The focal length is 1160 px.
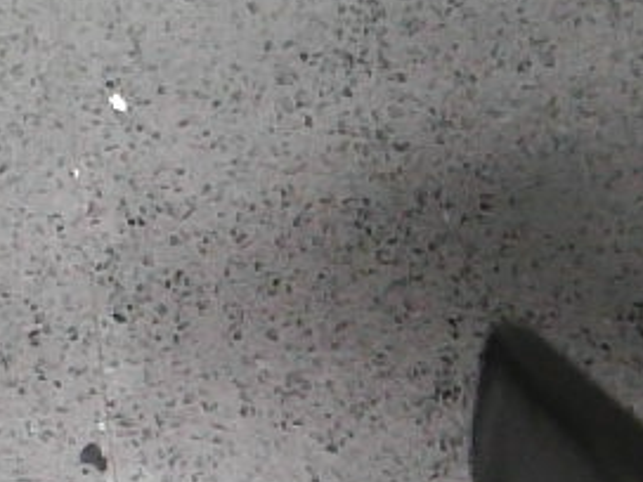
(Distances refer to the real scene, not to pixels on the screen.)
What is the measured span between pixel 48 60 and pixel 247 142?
0.058 m

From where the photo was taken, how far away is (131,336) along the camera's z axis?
0.295 m

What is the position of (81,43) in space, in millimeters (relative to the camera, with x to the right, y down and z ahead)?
(-64, -52, 302)

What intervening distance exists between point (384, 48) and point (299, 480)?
0.110 metres

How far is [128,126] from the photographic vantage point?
30.0 centimetres

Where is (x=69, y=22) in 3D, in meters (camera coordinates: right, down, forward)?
(-0.067, -0.058, 0.302)

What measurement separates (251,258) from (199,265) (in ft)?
0.044

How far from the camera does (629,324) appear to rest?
293mm

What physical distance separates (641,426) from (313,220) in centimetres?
20.1

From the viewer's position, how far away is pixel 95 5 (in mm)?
303

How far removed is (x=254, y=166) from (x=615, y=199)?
8.9 cm

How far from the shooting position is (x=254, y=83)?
0.984 ft

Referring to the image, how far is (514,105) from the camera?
29.8 centimetres

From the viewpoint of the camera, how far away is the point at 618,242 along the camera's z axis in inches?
11.60

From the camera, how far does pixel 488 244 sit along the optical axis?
29.5 cm

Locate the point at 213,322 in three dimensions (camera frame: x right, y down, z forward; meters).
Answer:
(-0.027, 0.020, 0.295)

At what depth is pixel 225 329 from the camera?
295 millimetres

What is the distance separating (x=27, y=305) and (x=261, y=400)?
0.210ft
